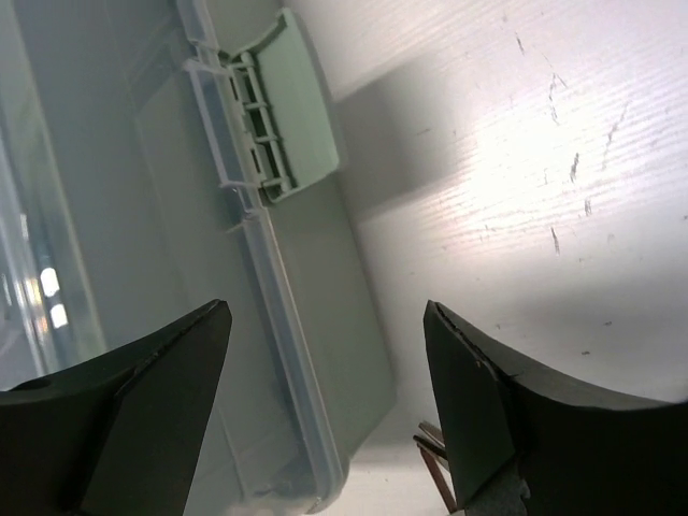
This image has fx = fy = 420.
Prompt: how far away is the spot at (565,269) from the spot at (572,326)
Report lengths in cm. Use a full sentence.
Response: The spot at (565,269) lies at a distance from the spot at (572,326) of about 3.5 centimeters.

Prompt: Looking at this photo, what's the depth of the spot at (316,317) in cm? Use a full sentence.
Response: Looking through the camera, the spot at (316,317) is about 26.3 centimeters away.

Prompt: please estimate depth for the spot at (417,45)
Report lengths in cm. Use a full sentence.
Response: Seen from the camera, the spot at (417,45) lies at a depth of 28.1 centimeters.

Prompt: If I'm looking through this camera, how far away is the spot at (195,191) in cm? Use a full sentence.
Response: The picture puts the spot at (195,191) at a depth of 22.0 centimeters.

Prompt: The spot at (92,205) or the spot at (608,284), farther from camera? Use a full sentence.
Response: Seen from the camera, of the spot at (92,205) and the spot at (608,284) the further one is the spot at (608,284).

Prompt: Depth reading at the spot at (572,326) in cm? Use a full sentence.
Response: From the lens, the spot at (572,326) is about 25.1 centimeters away.

